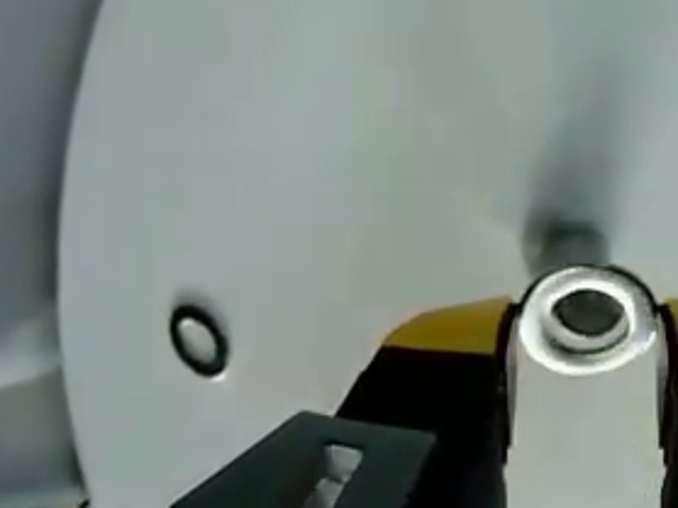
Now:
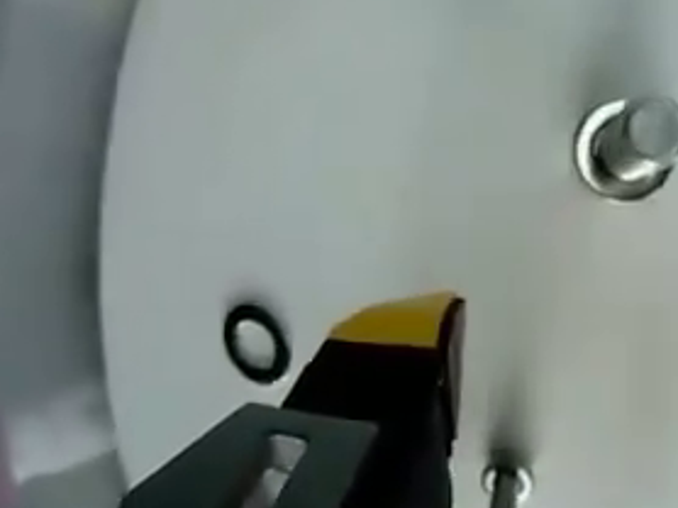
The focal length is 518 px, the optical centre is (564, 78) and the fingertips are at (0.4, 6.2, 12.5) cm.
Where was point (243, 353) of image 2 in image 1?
[188, 348]
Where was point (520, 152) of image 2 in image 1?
[475, 198]
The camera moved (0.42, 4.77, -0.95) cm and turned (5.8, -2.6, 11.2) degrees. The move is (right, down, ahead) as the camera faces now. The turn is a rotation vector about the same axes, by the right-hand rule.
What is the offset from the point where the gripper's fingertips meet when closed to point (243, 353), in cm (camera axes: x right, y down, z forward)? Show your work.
Match in image 1: (188, 348)
Lens distortion: too large to triangulate
Estimated depth ≈ 16.6 cm
Right of the camera ≈ -13.6 cm
Down from the camera ≈ 11.7 cm
Offset = (right, down, depth) − fingertips = (-13.6, 11.7, 16.6) − (0.4, 6.2, 12.5) = (-14.0, 5.5, 4.1) cm
Between the fingers? no
